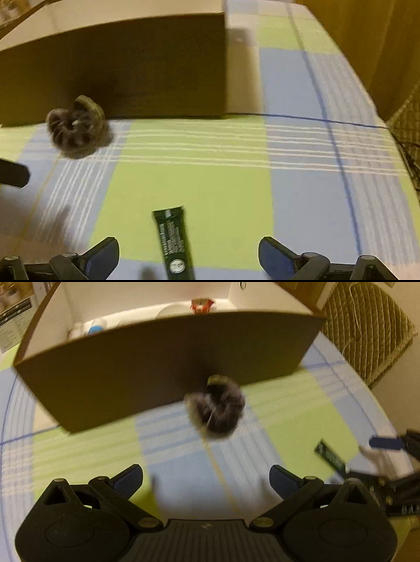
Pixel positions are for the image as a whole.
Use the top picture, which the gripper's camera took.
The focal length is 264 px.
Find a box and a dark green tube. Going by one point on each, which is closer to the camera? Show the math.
Box: at (116, 68), depth ≈ 23.6 cm
Dark green tube: at (174, 250), depth ≈ 18.0 cm
Compare the depths: 18.0 < 23.6
Closer to the camera: dark green tube
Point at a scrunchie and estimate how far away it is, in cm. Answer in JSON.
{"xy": [76, 137], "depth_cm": 25.0}
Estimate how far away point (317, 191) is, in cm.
21.2
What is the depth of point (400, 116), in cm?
60.5
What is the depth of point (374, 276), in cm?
6.9
